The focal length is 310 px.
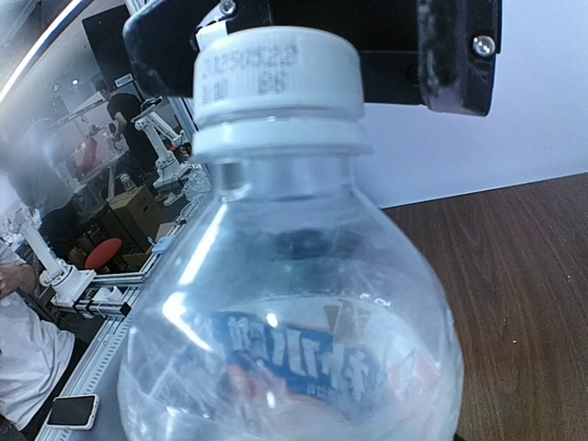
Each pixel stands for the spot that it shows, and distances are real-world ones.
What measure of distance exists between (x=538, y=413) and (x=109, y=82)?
3.488 ft

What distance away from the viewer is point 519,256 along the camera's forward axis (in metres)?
0.424

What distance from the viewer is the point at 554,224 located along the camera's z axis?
17.17 inches

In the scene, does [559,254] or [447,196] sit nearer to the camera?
[559,254]

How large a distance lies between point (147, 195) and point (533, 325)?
316.0cm

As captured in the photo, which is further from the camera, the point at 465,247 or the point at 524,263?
the point at 465,247

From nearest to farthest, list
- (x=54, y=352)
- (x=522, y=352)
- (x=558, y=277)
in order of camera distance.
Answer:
(x=522, y=352), (x=558, y=277), (x=54, y=352)

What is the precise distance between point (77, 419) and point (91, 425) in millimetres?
48

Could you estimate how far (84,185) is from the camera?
2.548 metres

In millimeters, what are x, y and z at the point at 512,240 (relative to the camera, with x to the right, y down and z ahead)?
(375, 38, 458)

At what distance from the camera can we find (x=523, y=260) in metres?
0.416

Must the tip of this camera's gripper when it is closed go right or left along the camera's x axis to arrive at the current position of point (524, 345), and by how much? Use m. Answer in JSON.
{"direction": "right", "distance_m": 0.294}

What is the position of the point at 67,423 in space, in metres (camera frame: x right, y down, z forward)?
(-0.466, 0.413, 0.412)

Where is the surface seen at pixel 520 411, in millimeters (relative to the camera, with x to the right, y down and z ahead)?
(258, 224, 249)

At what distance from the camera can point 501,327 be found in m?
0.348

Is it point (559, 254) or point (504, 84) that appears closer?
point (559, 254)

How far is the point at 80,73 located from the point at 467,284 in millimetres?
4593

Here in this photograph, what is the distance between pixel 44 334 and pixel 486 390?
1.133 meters

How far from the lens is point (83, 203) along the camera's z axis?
2489 mm

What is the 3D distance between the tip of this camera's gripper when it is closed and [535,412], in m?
0.352

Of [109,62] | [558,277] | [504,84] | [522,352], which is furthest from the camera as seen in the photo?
[109,62]

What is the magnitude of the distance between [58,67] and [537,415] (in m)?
4.985

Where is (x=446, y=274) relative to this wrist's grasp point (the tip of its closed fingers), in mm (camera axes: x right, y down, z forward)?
(240, 36, 371)

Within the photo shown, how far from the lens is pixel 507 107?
52.4 centimetres

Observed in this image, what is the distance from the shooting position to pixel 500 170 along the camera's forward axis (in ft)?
1.974

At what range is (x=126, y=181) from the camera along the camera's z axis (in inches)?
117.16

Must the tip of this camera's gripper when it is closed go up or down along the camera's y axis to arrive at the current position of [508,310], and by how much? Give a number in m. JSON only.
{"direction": "down", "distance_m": 0.077}
